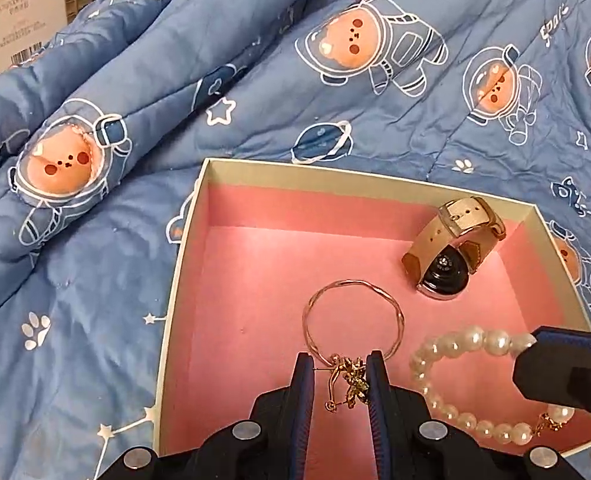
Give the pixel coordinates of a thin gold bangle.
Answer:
(398,311)

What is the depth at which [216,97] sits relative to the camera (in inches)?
9.10

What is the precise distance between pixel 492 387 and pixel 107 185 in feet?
0.790

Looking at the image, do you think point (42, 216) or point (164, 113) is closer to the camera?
point (42, 216)

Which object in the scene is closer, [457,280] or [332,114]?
[457,280]

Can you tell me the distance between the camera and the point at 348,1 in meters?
0.244

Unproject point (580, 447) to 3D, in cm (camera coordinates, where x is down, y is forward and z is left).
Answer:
(8.5, 9.6, -11.6)

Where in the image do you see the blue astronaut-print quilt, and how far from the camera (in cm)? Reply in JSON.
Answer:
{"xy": [283, 49], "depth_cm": 23.1}

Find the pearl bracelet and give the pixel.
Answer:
[461,341]

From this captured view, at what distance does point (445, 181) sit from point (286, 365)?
0.190m

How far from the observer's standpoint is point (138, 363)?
14.5 centimetres

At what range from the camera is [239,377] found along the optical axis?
15.3cm

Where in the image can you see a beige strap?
(452,249)

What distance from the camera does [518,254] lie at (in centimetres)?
20.4

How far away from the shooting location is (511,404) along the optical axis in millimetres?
154

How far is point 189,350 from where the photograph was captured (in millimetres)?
153

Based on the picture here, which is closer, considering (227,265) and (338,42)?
(227,265)

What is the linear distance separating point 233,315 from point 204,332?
0.017 meters

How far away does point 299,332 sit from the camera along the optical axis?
0.171 metres

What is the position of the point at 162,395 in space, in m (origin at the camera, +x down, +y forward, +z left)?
(0.046, 0.098, 0.042)

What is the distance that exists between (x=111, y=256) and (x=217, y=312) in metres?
0.067
